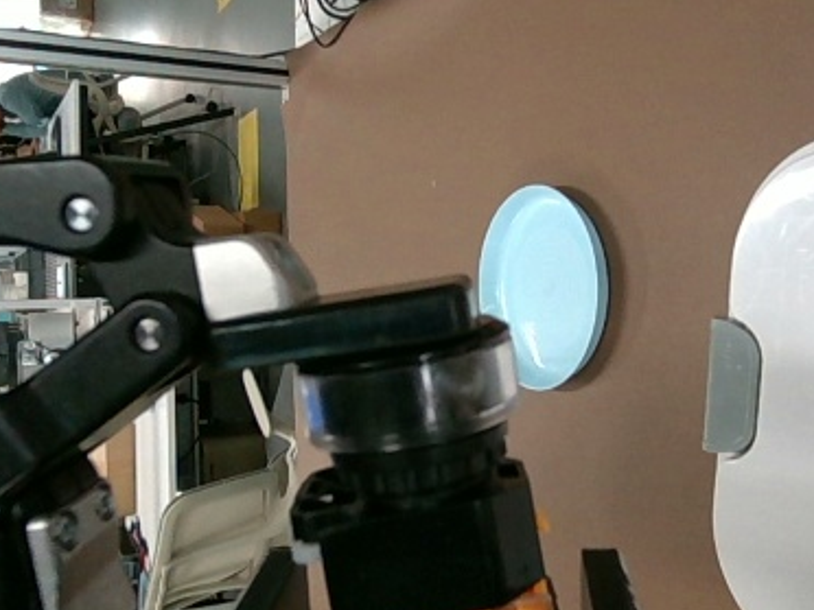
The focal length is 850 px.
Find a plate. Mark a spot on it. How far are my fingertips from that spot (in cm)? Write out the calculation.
Where the fingertips would meet: at (439, 589), depth ~ 16.4 cm
Plate: at (541, 254), depth ~ 75.1 cm
Ahead = object depth - fingertip depth = 75.1 - 16.4 = 58.7 cm
Right of the fingertips ~ 5.2 cm
Down from the fingertips ~ -8.3 cm
Distance = sqrt(ahead**2 + right**2 + down**2) = sqrt(58.7**2 + 5.2**2 + (-8.3)**2) = 59.5 cm
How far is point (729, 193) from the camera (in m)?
0.59
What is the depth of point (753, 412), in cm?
38.5
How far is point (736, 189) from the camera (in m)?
0.58
